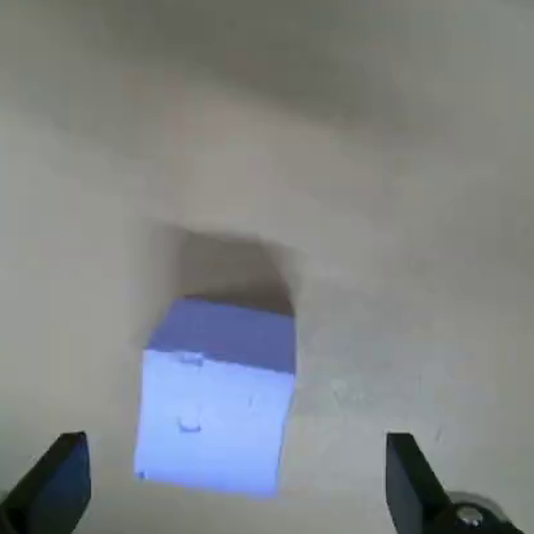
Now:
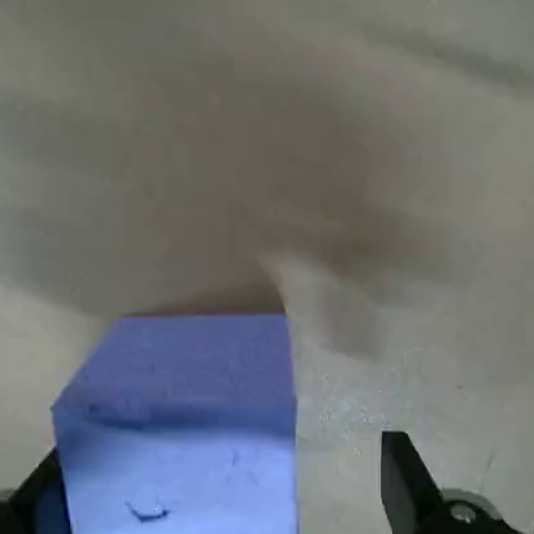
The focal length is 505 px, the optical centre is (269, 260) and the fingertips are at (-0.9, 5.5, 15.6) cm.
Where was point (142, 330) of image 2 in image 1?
[198, 308]
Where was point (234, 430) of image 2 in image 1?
[251, 384]
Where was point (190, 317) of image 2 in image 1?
[230, 306]
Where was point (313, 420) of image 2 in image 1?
[306, 391]
